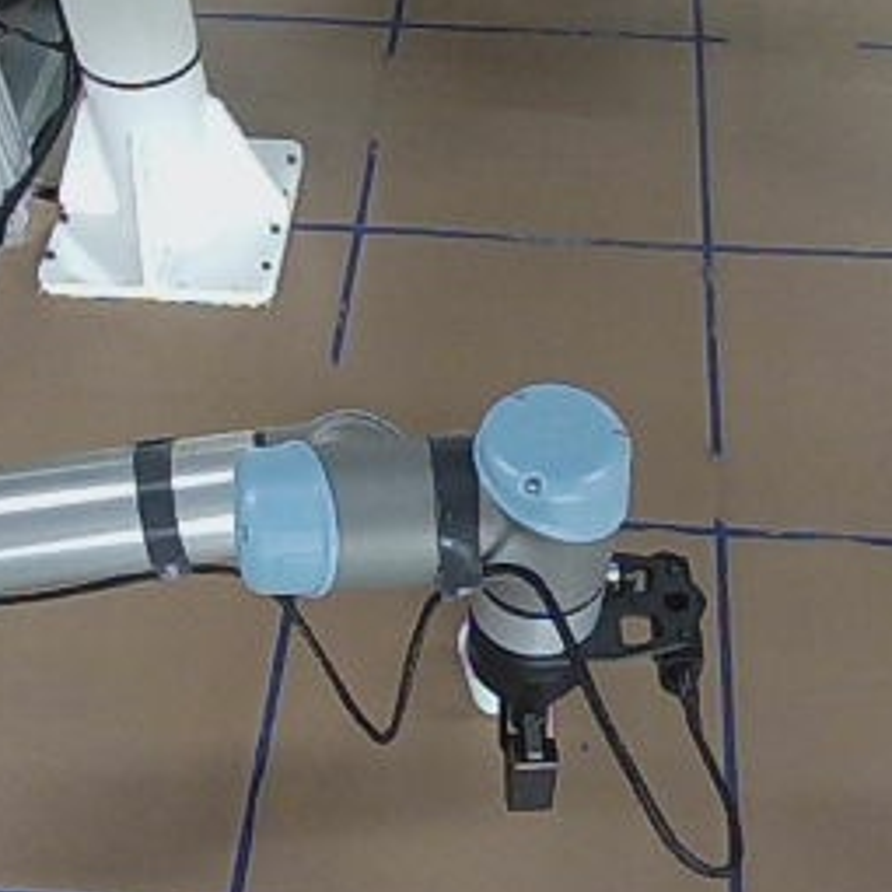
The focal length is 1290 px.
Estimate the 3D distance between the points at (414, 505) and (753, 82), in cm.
123.8
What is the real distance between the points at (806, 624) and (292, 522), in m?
0.695
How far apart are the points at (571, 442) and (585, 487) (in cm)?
2.6
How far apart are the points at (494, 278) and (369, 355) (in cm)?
18.0
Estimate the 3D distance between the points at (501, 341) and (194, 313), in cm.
33.7
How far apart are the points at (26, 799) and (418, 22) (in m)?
1.145
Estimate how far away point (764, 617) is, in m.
1.186
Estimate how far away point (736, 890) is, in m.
1.034
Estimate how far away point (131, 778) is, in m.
1.094
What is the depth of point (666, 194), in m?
1.528
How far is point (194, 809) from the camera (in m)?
1.077
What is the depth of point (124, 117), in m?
1.307
